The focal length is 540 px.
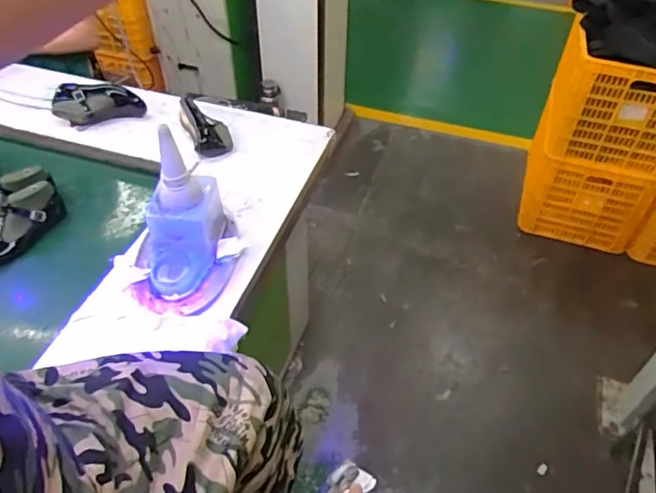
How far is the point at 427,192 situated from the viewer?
229.0 centimetres

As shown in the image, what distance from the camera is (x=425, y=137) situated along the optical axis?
8.343 ft

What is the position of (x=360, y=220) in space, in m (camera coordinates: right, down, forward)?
(0.129, -0.103, 2.135)

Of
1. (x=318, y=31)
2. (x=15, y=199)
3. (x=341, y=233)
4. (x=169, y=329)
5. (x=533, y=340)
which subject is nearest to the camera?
(x=169, y=329)

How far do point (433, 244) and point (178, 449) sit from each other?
1586 mm

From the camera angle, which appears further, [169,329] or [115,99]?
[115,99]

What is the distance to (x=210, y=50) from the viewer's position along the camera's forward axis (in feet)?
6.962

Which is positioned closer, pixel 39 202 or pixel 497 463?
pixel 39 202

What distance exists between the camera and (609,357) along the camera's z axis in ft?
5.735

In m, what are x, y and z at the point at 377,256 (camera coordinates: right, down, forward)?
(0.190, 0.036, 2.027)

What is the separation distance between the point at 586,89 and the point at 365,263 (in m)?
0.941

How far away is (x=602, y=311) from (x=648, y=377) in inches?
16.19

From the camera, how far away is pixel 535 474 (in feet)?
4.745

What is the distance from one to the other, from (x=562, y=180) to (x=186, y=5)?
60.20 inches

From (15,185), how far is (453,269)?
146.5 cm

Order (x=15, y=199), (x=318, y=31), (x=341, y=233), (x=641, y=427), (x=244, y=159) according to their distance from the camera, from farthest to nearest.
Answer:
(x=318, y=31)
(x=341, y=233)
(x=641, y=427)
(x=244, y=159)
(x=15, y=199)

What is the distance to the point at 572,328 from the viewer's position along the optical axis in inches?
72.26

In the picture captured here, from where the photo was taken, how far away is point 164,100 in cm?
137.5

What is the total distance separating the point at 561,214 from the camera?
2.029 metres

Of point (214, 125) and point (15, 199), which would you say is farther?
point (214, 125)

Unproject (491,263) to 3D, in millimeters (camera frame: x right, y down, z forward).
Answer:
(626, 66, 2037)

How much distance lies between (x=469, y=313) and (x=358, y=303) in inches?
15.51

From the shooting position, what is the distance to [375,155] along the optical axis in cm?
245.4
